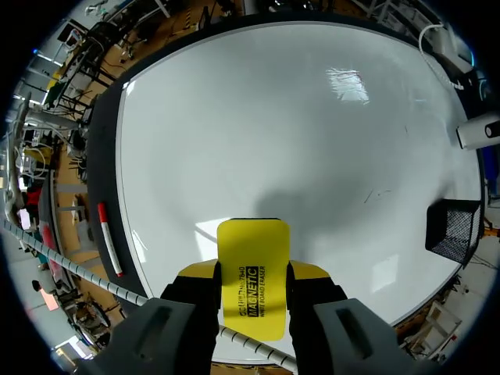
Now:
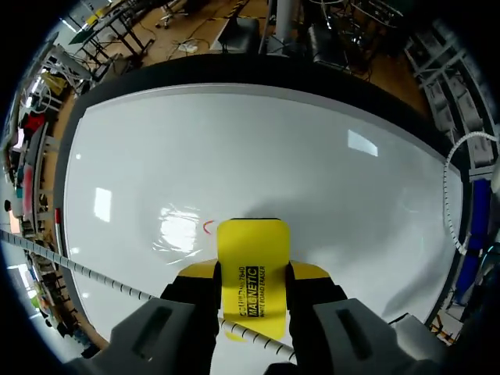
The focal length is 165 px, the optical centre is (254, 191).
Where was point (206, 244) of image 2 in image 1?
[345, 88]
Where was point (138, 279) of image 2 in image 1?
[297, 156]
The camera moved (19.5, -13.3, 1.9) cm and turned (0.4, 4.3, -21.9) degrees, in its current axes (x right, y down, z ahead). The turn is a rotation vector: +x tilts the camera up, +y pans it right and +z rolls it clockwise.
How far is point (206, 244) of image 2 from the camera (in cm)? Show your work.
Same point in image 1: (345, 88)
Lens distortion: too large to triangulate
Depth by eye: about 15.2 cm
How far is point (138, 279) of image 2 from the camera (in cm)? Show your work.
Same point in image 1: (297, 156)
Lens distortion: too large to triangulate
Depth by eye: about 15.3 cm
